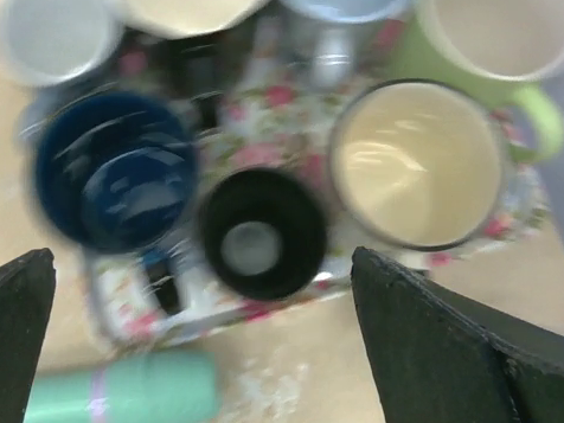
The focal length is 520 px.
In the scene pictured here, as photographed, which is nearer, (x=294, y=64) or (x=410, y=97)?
(x=410, y=97)

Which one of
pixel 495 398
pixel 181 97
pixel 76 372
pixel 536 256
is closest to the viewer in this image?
pixel 495 398

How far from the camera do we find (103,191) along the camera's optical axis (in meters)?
0.294

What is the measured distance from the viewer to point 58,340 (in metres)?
0.311

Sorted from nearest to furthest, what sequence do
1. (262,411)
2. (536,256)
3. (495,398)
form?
(495,398) < (262,411) < (536,256)

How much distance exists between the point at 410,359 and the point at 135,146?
8.71 inches

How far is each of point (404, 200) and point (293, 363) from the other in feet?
0.417

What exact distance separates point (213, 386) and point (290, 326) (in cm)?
6.9

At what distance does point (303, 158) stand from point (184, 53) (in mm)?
128

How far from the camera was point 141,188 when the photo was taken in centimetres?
30.2

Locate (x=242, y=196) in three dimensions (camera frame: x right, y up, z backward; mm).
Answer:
(-23, 9, -285)

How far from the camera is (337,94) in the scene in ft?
1.195

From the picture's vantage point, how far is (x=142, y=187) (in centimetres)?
30.2

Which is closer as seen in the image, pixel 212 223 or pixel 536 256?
pixel 212 223

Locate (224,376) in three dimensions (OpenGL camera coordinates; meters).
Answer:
(-0.036, -0.102, -0.319)

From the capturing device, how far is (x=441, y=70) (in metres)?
0.280

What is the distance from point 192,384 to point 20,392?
17.0 centimetres

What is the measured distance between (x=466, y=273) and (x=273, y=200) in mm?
144

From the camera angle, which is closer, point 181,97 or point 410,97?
point 181,97

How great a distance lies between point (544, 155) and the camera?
278mm

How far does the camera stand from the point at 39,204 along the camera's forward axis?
0.244 meters

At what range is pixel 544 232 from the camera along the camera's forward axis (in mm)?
363

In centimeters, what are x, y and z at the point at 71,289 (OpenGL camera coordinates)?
(-13.6, -5.1, -31.8)
